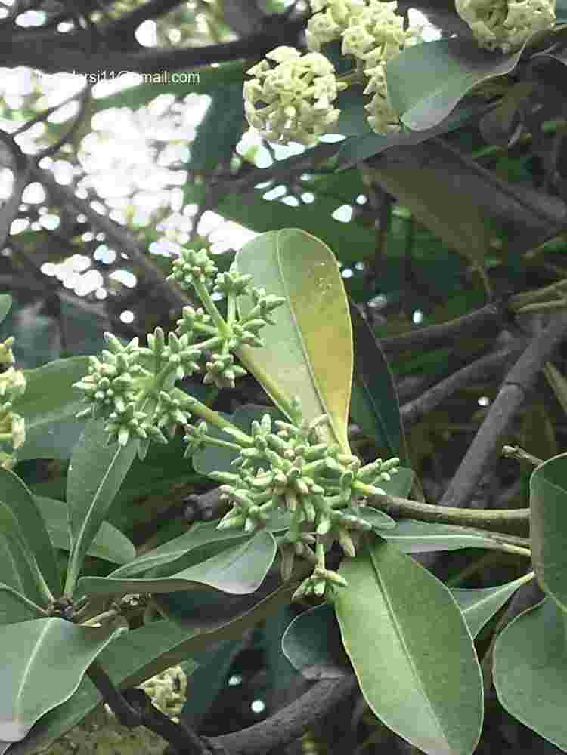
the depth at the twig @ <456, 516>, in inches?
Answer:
27 in
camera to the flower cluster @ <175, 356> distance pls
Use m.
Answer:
0.66 m
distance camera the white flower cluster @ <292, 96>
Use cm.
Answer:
74 cm
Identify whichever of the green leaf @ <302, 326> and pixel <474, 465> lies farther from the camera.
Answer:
pixel <474, 465>
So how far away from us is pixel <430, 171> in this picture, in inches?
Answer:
39 in
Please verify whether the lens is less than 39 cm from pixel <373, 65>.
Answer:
no
